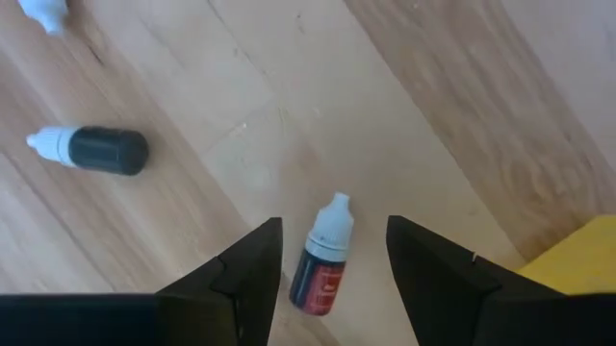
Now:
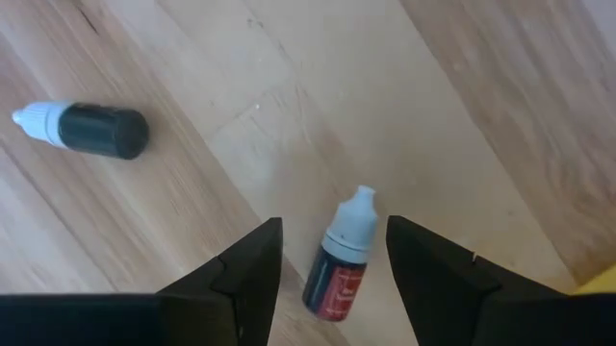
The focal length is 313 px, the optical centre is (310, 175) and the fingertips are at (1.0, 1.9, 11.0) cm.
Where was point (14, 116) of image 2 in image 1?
[29, 140]
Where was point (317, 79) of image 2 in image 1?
[296, 100]
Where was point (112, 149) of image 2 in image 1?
[116, 167]
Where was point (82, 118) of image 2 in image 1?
[89, 140]
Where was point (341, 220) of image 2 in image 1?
[321, 224]
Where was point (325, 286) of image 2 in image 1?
[309, 284]
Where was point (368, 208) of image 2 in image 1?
[344, 212]
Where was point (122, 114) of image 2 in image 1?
[125, 136]
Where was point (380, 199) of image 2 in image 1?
[354, 203]
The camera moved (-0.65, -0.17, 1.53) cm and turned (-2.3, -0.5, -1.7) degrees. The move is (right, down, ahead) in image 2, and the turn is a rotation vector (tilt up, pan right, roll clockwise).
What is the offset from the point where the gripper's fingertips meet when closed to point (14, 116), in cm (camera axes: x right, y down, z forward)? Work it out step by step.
Match in image 1: (29, 140)
Lens distortion: small, but the parallax is too slight for a reliable depth
Depth by eye ≈ 12.0 cm
Right of the camera ≈ -11.5 cm
Down from the camera ≈ -2.3 cm
From the fingertips = (right, down, depth) - fingertips = (-11.5, -2.3, 12.0) - (1.0, 1.9, 11.0) = (-12.5, -4.2, 1.0) cm
Between the fingers? no
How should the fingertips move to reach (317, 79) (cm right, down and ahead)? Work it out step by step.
Match in image 1: (296, 100)
Lens distortion: small
Without the rotation = (296, 100) rotated by (2.3, 0.5, 1.7) degrees = (301, 86)
Parallax in x = 301 - 317 = -16 px
Pixels from centre = 301 - 310 = -9 px
Depth = (focal length × move right - pixels from centre × move ahead) / parallax = (313 × (-0.65) - (-9) × 1.53) / (-16) = (-203.45 - (-13.77)) / (-16) = -189.68 / (-16) = 11.9 cm
Right of the camera = (x - centre x) × depth / focal length = (317 - 310) × 11.9 / 313 = 0.3 cm
Down from the camera = (y - centre y) × depth / focal length = (79 - 175) × 11.9 / 313 = -3.6 cm
From the fingertips = (right, down, depth) - fingertips = (0.3, -3.6, 11.9) - (1.0, 1.9, 11.0) = (-0.7, -5.5, 0.9) cm
Between the fingers? no
